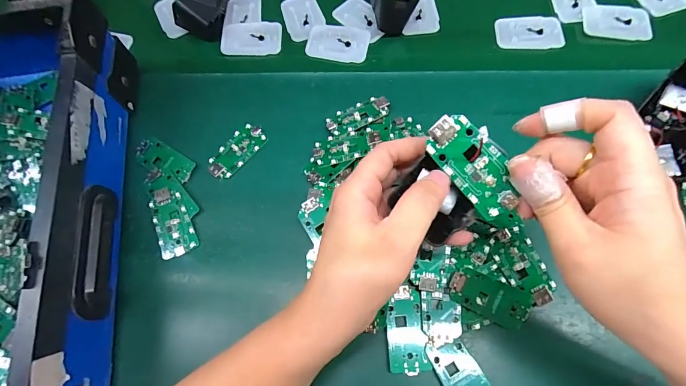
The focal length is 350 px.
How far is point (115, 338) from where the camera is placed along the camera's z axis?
289mm

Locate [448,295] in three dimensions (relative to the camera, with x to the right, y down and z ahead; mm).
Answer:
(83, 81, 276)

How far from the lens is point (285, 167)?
1.106 ft

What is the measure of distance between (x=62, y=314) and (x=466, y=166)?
0.923 ft

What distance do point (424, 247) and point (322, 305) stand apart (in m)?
0.130

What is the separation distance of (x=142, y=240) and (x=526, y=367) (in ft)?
1.098

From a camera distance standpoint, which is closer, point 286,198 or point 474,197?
point 474,197

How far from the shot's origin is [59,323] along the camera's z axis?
234 mm

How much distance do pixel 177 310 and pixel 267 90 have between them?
0.233 meters

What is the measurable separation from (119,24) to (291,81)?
0.242 meters

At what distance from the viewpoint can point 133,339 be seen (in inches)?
11.48

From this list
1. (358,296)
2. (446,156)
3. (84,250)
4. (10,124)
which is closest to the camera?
(358,296)

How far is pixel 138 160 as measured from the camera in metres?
0.344

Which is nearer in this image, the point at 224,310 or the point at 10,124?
the point at 224,310

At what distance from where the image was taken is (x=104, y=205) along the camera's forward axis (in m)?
0.291

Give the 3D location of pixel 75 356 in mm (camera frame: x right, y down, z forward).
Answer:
(-187, 114, 245)

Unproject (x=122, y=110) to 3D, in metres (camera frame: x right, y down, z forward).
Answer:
(-0.220, -0.082, 0.347)

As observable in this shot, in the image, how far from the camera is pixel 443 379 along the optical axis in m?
0.257

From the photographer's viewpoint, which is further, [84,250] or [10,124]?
[10,124]

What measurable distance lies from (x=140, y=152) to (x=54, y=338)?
0.592ft

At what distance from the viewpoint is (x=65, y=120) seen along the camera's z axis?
27.0cm

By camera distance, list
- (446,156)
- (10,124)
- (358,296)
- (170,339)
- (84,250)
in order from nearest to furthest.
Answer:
1. (358,296)
2. (446,156)
3. (84,250)
4. (170,339)
5. (10,124)

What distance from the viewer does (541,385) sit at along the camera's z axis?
259 mm
